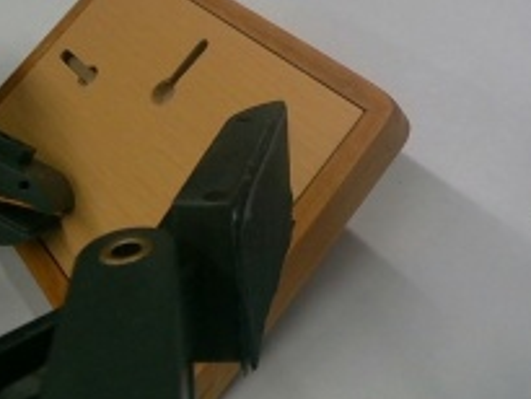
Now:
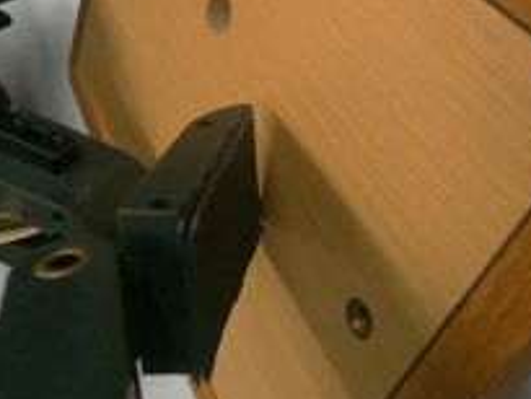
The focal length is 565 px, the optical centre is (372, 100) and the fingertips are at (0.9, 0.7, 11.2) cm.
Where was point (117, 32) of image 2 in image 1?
[47, 106]
